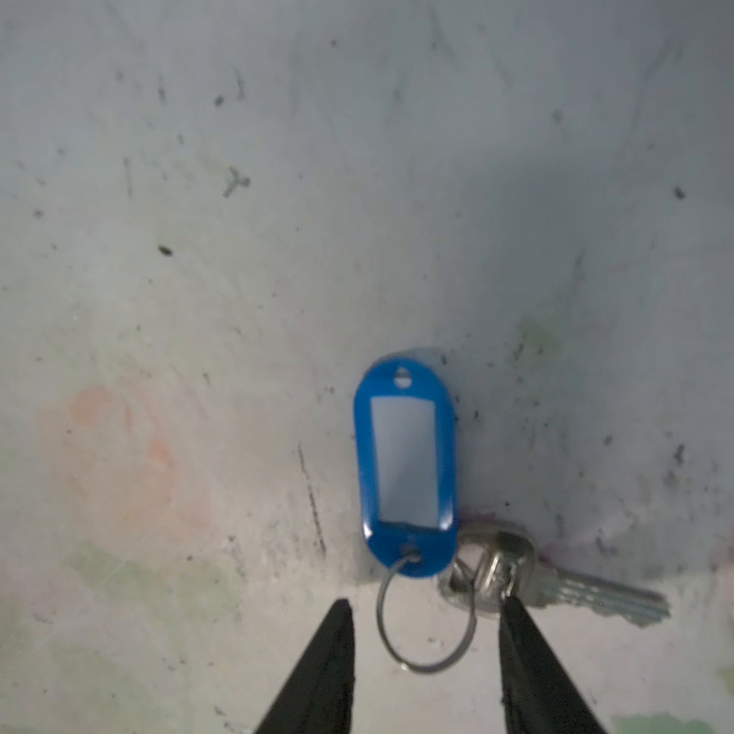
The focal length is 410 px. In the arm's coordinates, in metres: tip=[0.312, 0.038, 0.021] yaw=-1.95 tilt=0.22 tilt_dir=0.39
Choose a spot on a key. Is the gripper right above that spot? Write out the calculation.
Key: at (511, 572)
Where the gripper would land: (422, 589)
Gap right in the picture: about 0.021 m
Gap up in the picture: about 0.010 m
Picture right, in the arm's axes = (cos(yaw), sin(yaw)) = (cos(-1.95), sin(-1.95)) = (-0.370, -0.929)
Picture up, in the arm's axes = (-sin(yaw), cos(yaw)) = (0.929, -0.370)
Move = gap right * picture right + gap up * picture up = 0.021 * (-0.370, -0.929) + 0.010 * (0.929, -0.370) = (0.002, -0.023) m
Target = tip + move = (0.312, 0.038) + (0.002, -0.023) = (0.314, 0.015) m
Length of the move = sqrt(0.002^2 + (-0.023)^2) = 0.023 m
Lined up (within 0.02 m)? 0.023 >= 0.02, so no
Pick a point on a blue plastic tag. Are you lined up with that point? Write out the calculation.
Blue plastic tag: at (405, 419)
Where the gripper would land: (422, 589)
Gap right in the picture: about -0.003 m
Gap up in the picture: about 0.044 m
Picture right, in the arm's axes = (cos(yaw), sin(yaw)) = (cos(-1.95), sin(-1.95)) = (-0.370, -0.929)
Picture up, in the arm's axes = (-sin(yaw), cos(yaw)) = (0.929, -0.370)
Move = gap right * picture right + gap up * picture up = -0.003 * (-0.370, -0.929) + 0.044 * (0.929, -0.370) = (0.042, -0.013) m
Target = tip + move = (0.312, 0.038) + (0.042, -0.013) = (0.354, 0.025) m
Length of the move = sqrt(0.042^2 + (-0.013)^2) = 0.044 m
Lined up (within 0.02 m)? 0.044 >= 0.02, so no
